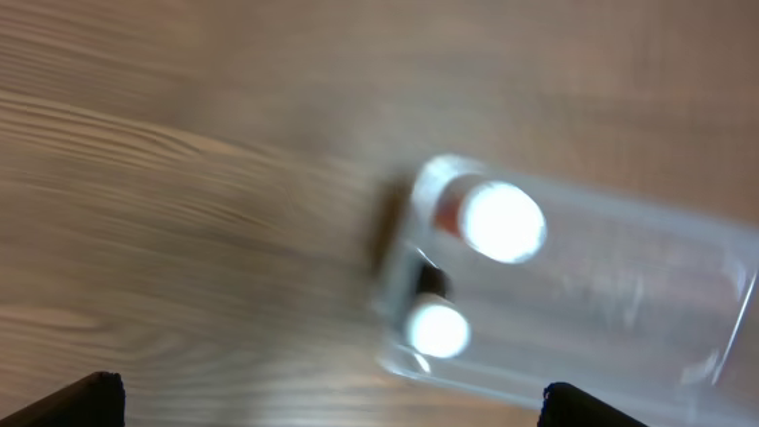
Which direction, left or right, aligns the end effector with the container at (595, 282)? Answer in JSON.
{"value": "right"}
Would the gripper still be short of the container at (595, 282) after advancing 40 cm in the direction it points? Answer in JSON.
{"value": false}
